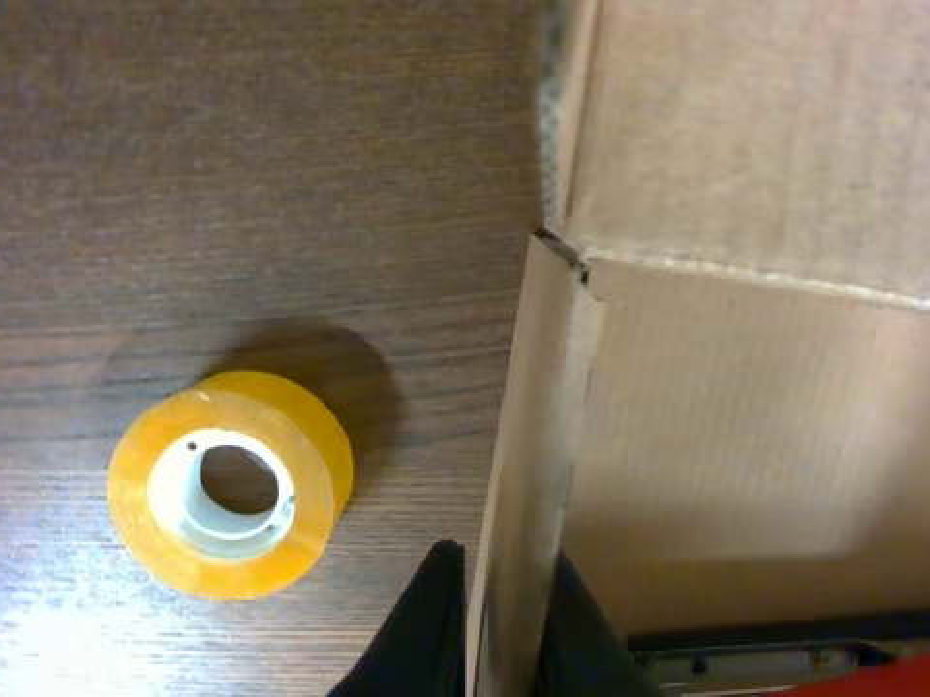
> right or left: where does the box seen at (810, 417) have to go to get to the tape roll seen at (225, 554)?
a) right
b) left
b
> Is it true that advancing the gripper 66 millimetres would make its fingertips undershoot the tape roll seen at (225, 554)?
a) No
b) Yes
a
